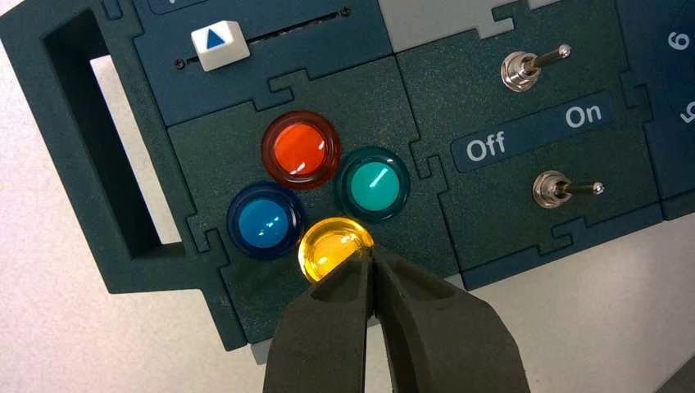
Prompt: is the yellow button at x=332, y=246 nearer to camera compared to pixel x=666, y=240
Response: Yes.

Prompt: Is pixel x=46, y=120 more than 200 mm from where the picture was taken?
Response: No.

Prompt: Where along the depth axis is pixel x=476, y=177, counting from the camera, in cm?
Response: Approx. 15.6 cm.

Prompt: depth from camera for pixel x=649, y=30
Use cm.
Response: Approx. 15.5 cm.

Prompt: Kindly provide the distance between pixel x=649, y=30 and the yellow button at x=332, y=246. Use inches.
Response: Approx. 6.6 in.

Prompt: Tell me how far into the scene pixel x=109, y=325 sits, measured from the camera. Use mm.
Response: Approx. 237 mm.

